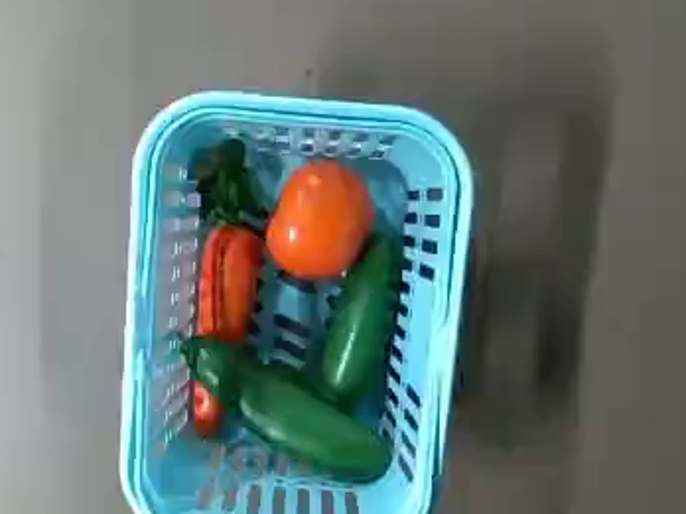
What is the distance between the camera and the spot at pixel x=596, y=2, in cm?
approximately 61 cm
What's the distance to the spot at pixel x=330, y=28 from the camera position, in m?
approximately 0.59 m
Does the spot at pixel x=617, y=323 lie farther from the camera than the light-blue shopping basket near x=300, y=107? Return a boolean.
true
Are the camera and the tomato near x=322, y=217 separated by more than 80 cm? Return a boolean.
false
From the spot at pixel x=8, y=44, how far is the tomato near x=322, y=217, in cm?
approximately 28 cm
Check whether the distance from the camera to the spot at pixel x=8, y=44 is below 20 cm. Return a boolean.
false
